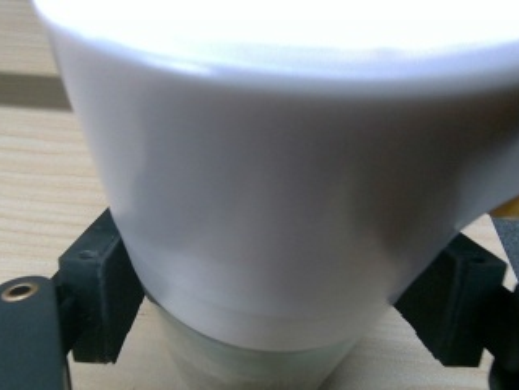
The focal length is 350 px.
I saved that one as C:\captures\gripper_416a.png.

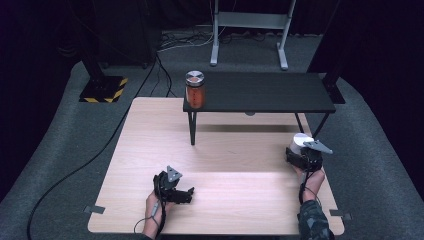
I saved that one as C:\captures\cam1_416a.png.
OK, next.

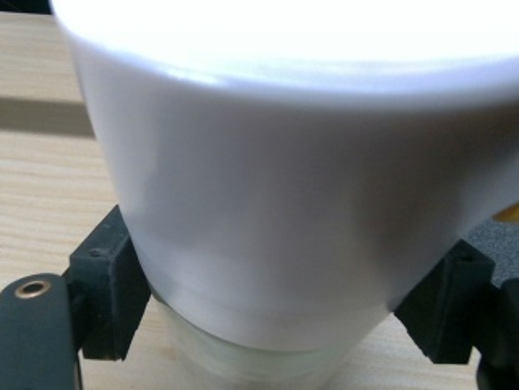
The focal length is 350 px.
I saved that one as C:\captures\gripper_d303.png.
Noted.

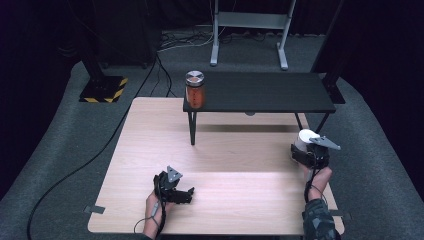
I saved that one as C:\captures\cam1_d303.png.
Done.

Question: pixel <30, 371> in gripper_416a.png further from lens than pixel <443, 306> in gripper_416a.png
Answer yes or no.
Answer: no

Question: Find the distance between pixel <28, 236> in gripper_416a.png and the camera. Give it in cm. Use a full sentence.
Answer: Pixel <28, 236> in gripper_416a.png appears at a camera distance of 16.7 centimeters.

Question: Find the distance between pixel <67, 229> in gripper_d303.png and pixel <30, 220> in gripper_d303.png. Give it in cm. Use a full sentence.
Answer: The real-world distance between pixel <67, 229> in gripper_d303.png and pixel <30, 220> in gripper_d303.png is approximately 2.6 centimeters.

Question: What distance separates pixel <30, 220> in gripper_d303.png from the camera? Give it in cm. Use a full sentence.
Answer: Pixel <30, 220> in gripper_d303.png lies at roughly 20.6 centimeters from the camera.

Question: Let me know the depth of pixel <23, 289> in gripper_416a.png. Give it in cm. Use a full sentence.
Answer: The range from the camera to pixel <23, 289> in gripper_416a.png is 6.3 centimeters.

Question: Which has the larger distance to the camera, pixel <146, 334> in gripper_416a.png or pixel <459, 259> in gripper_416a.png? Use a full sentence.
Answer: Comparing pixel <146, 334> in gripper_416a.png with pixel <459, 259> in gripper_416a.png, the object at greater depth is pixel <146, 334> in gripper_416a.png.

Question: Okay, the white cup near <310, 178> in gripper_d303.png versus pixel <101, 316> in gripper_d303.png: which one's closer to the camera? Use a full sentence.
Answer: From the camera's viewpoint, the closer of the white cup near <310, 178> in gripper_d303.png and pixel <101, 316> in gripper_d303.png is the white cup near <310, 178> in gripper_d303.png.

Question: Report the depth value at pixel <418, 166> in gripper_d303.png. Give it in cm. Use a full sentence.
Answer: The picture puts pixel <418, 166> in gripper_d303.png at a depth of 4.2 centimeters.

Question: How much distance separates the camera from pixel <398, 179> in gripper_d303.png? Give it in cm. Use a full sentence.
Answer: Along the camera's viewing axis, pixel <398, 179> in gripper_d303.png is 4.3 centimeters out.

